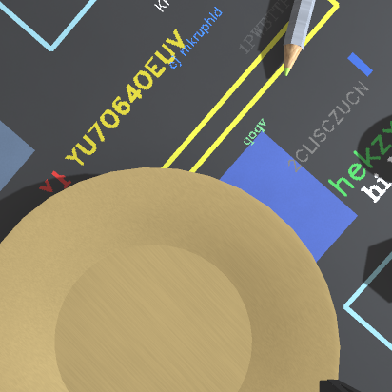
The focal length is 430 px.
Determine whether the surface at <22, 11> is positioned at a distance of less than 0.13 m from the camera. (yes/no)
no
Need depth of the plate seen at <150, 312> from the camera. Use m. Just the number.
0.222
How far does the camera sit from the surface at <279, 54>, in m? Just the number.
0.227
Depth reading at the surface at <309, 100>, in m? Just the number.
0.229
